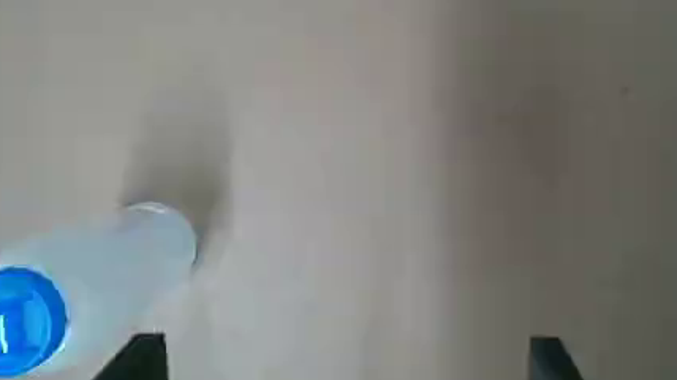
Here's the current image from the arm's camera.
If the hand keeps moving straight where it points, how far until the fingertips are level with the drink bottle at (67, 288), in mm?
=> 211 mm
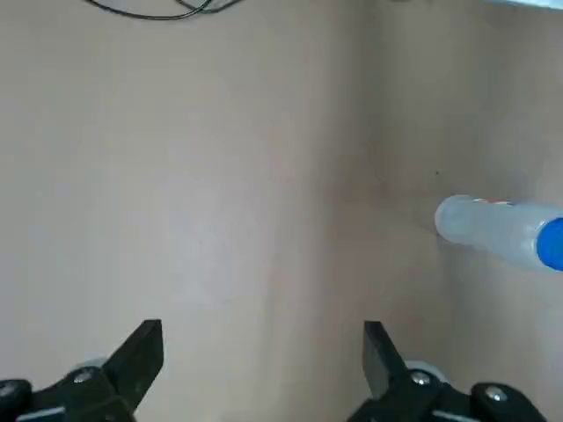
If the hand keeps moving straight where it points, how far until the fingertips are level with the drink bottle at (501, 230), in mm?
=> 294 mm
